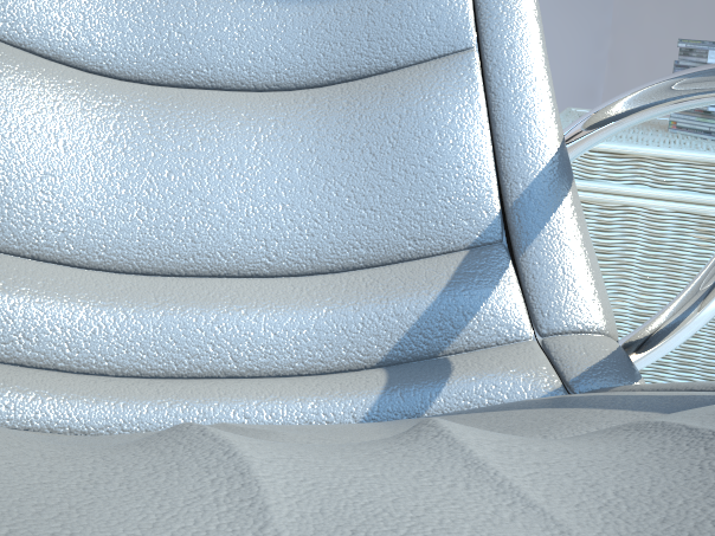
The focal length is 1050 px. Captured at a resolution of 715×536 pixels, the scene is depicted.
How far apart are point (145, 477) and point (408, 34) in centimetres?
71

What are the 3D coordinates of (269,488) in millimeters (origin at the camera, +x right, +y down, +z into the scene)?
(-31, 78, 377)

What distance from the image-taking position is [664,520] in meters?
0.37

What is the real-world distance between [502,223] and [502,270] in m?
0.05

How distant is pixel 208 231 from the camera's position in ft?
2.97

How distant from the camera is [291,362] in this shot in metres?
0.86

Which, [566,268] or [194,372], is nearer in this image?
[194,372]

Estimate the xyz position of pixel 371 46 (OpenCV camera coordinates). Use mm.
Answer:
(13, -215, 1009)

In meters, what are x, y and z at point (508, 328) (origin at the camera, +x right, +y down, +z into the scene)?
(0.13, 0.05, 0.89)

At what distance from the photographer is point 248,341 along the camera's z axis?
2.82 feet

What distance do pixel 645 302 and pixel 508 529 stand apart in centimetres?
142

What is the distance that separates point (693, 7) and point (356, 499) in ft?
11.0

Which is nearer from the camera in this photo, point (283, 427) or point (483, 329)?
point (283, 427)

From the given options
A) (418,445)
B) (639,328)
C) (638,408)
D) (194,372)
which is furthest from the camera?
(639,328)

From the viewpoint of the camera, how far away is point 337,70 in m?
1.00

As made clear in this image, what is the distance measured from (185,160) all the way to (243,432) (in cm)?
36

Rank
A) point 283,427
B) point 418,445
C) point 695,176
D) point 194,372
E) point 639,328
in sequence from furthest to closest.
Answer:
point 695,176
point 639,328
point 194,372
point 283,427
point 418,445

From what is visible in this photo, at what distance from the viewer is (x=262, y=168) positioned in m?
0.94

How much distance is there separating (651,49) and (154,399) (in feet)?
10.5

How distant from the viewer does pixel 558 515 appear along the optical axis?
38 centimetres

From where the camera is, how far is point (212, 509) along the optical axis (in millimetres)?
358

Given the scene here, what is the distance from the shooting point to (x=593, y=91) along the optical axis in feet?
13.1

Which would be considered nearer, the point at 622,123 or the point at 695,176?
the point at 622,123
